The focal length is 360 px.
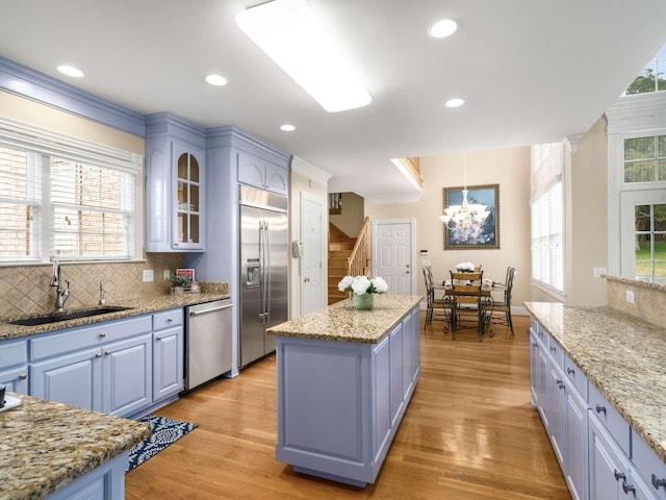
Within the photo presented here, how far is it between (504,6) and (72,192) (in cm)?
340

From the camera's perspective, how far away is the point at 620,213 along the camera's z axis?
13.1 feet

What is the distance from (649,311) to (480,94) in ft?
6.66

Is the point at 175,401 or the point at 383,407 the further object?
the point at 175,401

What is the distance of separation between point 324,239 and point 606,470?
4927 millimetres

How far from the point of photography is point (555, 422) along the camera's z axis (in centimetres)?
223

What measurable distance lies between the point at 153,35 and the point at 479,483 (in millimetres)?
3334

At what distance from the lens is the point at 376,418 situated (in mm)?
2082

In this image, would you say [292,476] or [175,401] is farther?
[175,401]

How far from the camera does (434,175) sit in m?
8.23

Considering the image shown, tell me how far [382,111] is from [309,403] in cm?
266

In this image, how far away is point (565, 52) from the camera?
7.95ft

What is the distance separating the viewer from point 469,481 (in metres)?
2.13

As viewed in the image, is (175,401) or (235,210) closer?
(175,401)

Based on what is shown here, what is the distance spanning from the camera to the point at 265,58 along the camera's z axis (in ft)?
8.23

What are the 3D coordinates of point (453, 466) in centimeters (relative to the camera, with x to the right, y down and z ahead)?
(76, 137, 229)

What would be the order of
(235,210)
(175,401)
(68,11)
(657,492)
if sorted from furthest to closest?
(235,210)
(175,401)
(68,11)
(657,492)

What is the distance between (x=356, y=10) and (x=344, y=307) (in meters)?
2.10

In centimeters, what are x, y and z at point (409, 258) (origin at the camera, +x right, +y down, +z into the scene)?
(177, 20, 833)

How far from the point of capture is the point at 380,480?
2.13 m

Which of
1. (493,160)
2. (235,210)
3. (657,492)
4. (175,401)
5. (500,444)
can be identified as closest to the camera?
(657,492)

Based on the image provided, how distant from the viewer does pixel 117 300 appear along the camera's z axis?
331 cm

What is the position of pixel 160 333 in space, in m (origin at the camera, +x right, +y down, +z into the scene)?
(-1.47, 0.71, 3.07)
